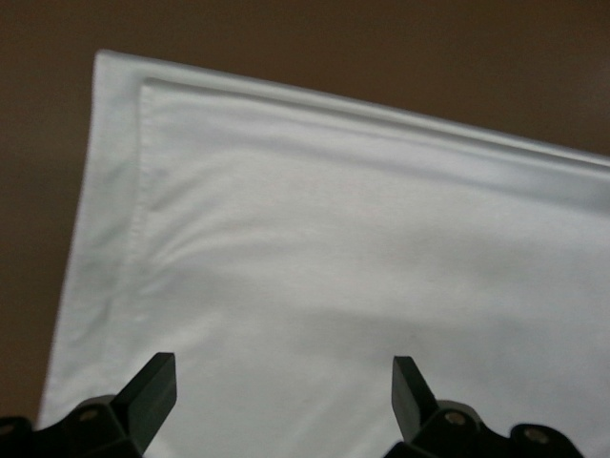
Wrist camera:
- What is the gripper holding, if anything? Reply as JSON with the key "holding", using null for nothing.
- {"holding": null}
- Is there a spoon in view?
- No, there isn't.
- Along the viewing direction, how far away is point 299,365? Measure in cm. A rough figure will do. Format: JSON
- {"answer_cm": 30}
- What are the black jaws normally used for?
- They are used for gripping and picking up objects.
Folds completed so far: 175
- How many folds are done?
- 175 folds have been completed so far.
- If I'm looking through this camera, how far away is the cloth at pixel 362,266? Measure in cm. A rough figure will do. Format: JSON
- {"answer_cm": 30}
